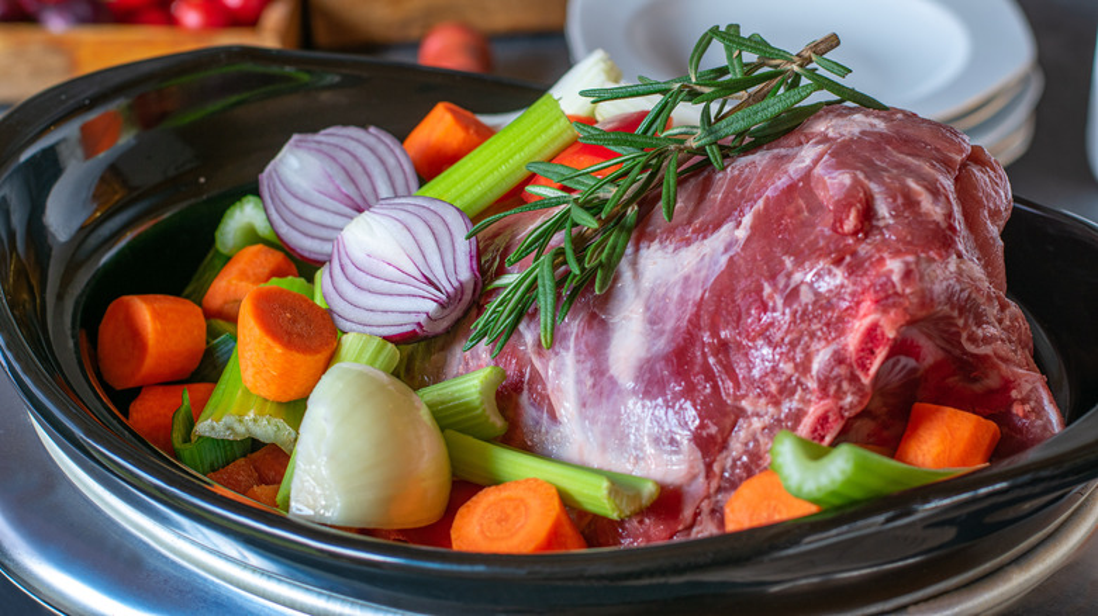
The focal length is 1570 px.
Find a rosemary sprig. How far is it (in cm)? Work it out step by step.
Pixel: (652, 168)
Edges: (466, 342), (835, 35)
Size in pixels = √((835 − 466)² + (342 − 35)²) = 480 px
True size ≈ 15.4 cm
Distance = focal length × true size / size in pixels = 1570 × 15.4 / 480 = 50.4 cm
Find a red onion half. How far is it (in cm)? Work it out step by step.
Pixel: (331, 184)
Edges: (270, 220), (399, 144)
Size in pixels = √((399 − 270)² + (220 − 144)²) = 150 px
True size ≈ 5.7 cm
Distance = focal length × true size / size in pixels = 1570 × 5.7 / 150 = 59.7 cm
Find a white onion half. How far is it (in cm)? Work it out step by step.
Pixel: (368, 454)
Edges: (325, 373), (408, 528)
Size in pixels = √((408 − 325)² + (528 − 373)²) = 176 px
True size ≈ 5.3 cm
Distance = focal length × true size / size in pixels = 1570 × 5.3 / 176 = 47.3 cm
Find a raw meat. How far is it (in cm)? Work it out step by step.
Pixel: (780, 321)
Edges: (420, 383), (1005, 220)
Size in pixels = √((1005 − 420)² + (383 − 220)²) = 607 px
True size ≈ 18.5 cm
Distance = focal length × true size / size in pixels = 1570 × 18.5 / 607 = 47.9 cm
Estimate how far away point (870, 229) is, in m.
0.459
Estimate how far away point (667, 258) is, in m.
0.494
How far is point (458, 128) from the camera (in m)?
0.627
